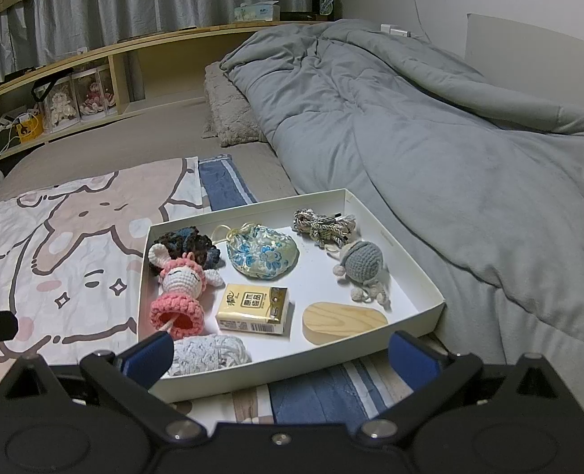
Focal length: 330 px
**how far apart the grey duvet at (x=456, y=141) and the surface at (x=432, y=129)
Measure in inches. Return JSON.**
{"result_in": 2.1}

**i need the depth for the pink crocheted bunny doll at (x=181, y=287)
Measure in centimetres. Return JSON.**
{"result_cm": 34.2}

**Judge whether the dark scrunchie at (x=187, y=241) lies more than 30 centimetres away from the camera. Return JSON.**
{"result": true}

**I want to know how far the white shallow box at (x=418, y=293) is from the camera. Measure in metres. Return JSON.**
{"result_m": 0.357}

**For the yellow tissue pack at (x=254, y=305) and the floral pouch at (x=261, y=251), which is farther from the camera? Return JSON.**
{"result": "floral pouch"}

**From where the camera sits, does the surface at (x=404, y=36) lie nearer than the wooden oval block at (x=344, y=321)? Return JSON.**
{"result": false}

